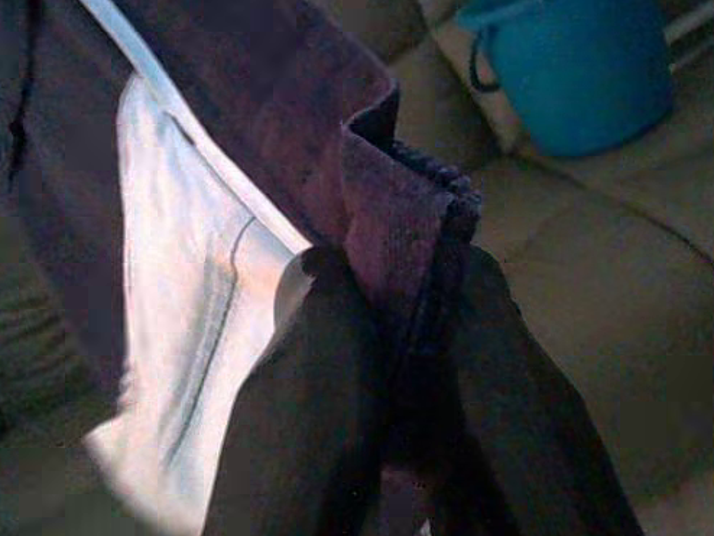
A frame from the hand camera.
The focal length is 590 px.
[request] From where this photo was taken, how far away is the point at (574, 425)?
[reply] About 6.3 cm
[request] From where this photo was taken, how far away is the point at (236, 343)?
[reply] About 13.1 cm
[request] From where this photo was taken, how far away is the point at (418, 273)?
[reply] About 6.8 cm
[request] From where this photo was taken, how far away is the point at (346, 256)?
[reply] About 8.0 cm
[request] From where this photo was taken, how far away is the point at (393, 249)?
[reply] About 7.1 cm
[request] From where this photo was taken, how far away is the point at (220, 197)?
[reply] About 12.6 cm
